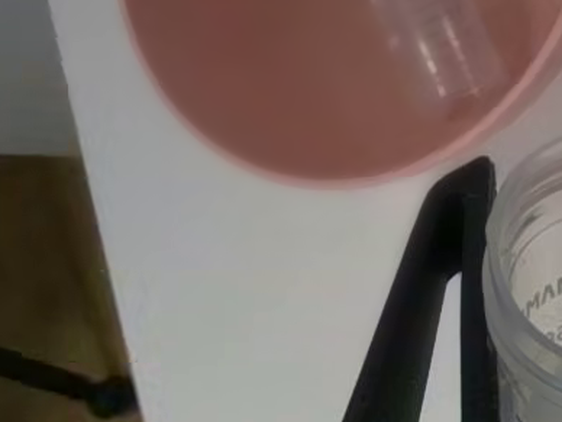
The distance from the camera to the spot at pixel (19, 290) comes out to 1.54 meters.
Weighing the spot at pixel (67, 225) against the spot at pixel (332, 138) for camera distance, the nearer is the spot at pixel (332, 138).
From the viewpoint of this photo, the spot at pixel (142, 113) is 0.40 meters away.
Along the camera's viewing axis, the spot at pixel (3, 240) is 1.56 meters out.
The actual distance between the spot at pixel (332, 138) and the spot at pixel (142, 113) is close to 0.12 meters.
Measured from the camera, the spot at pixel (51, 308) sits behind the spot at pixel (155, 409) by 1.10 meters.
